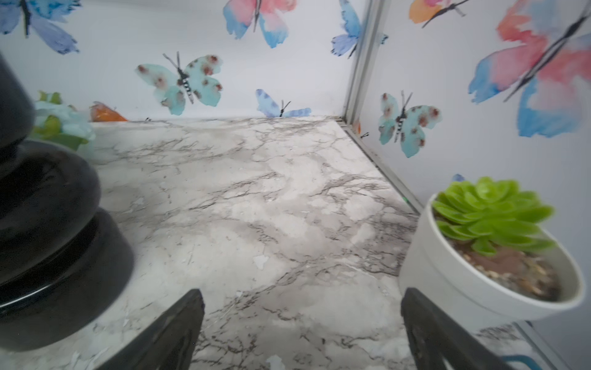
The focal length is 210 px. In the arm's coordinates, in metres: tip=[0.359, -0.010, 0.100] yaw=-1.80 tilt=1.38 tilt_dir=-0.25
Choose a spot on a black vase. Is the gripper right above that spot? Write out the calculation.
Black vase: at (66, 257)
Where the gripper would land: (284, 364)
Offset right in the image ≈ -0.144 m
Offset up in the image ≈ 0.031 m
Image right, in the arm's axes = (cos(yaw), sin(yaw)) = (cos(-1.80), sin(-1.80)) = (-0.227, -0.974)
Image up, in the arm's axes = (-sin(yaw), cos(yaw)) = (0.974, -0.227)
Move = offset right × image right + offset up × image up = -0.144 × (-0.227, -0.974) + 0.031 × (0.974, -0.227) = (0.063, 0.133) m
Target = tip + move = (0.359, -0.010) + (0.063, 0.133) = (0.422, 0.123) m
Length of the move = √(0.063² + 0.133²) = 0.147 m
Lined up (within 0.02 m)? 0.147 ≥ 0.02, so no
